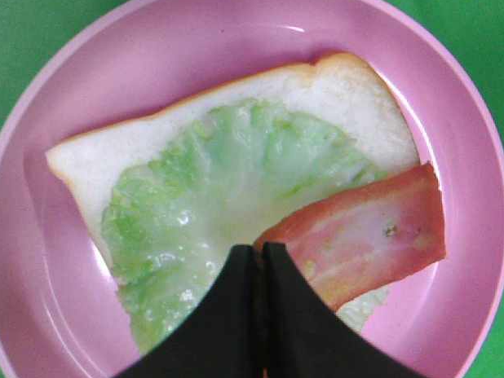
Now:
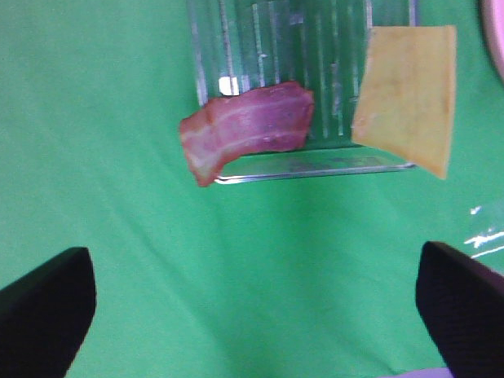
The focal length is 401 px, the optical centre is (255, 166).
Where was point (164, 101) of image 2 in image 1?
out of view
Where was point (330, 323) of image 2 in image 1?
out of view
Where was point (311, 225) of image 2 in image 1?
out of view
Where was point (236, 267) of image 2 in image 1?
out of view
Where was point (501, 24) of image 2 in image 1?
out of view
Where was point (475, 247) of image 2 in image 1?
out of view
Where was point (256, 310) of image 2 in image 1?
out of view
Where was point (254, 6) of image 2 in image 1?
out of view
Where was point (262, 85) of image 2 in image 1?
out of view
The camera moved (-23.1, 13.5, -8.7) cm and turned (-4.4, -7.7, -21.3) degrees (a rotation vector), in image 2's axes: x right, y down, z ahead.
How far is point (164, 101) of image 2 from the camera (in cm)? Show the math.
Same point in image 1: out of view, so can't triangulate
Depth by eye ≈ 29.1 cm
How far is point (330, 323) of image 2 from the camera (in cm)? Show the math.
Same point in image 1: out of view, so can't triangulate
Depth by eye ≈ 33.3 cm
